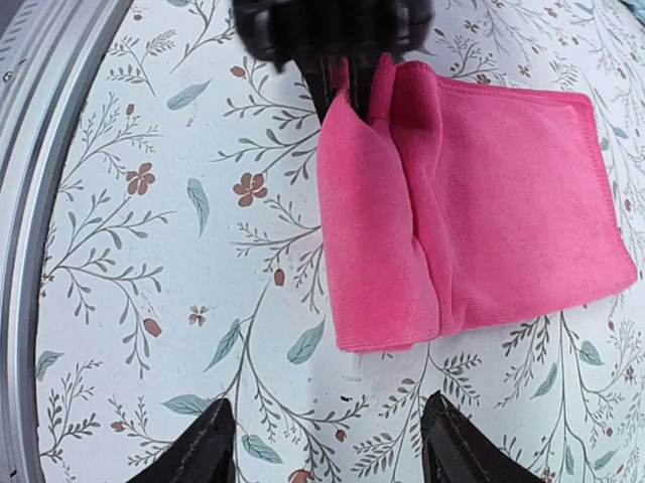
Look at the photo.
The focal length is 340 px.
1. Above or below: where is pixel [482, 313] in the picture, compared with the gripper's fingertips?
Above.
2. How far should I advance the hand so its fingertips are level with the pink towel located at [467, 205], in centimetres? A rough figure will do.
10 centimetres forward.
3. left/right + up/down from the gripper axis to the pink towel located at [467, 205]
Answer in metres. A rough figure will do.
0.08 metres right and 0.03 metres up.
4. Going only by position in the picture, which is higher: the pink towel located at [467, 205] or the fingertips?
The pink towel located at [467, 205].
